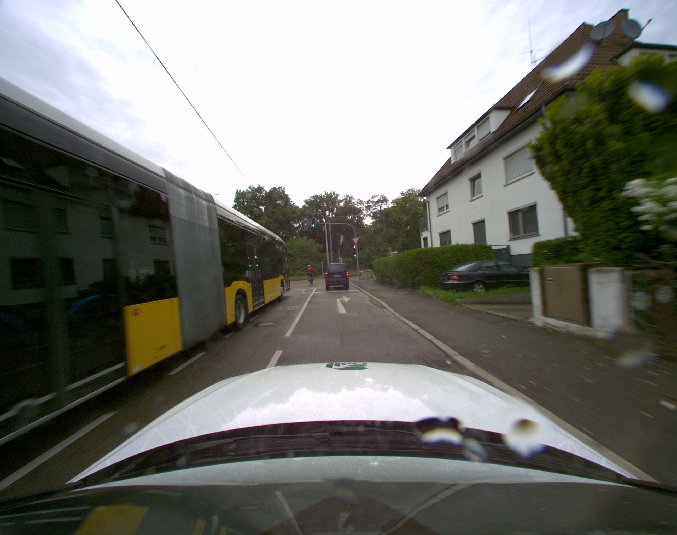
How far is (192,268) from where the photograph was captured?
15.2ft

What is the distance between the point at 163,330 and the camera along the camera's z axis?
12.4ft

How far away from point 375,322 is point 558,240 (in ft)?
15.0

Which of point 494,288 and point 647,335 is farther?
point 494,288

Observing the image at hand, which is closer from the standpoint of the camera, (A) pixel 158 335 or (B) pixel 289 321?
(A) pixel 158 335

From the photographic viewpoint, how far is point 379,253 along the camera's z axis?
165 ft

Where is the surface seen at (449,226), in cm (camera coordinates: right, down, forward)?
(785, -289, 1877)

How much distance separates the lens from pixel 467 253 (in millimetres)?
12329

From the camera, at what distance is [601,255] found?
16.0ft

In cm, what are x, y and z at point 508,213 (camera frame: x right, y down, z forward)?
(857, -270, 1316)

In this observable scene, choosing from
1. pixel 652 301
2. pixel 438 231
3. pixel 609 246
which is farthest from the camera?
pixel 438 231

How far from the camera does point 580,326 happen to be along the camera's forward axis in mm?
4563

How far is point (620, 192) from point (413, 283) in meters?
9.86

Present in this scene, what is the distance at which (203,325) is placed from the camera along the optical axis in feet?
15.9

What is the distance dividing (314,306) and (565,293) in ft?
24.9

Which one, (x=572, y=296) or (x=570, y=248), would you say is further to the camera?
(x=570, y=248)

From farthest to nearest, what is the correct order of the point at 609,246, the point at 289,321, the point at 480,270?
the point at 480,270 > the point at 289,321 > the point at 609,246

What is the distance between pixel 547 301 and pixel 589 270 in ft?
3.56

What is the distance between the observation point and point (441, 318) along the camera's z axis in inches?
270

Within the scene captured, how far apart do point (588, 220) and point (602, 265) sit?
889 millimetres

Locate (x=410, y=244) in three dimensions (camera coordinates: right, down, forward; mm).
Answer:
(13672, -4184, 51205)

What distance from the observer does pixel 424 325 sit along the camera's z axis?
625cm

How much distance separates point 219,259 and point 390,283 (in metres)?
13.8
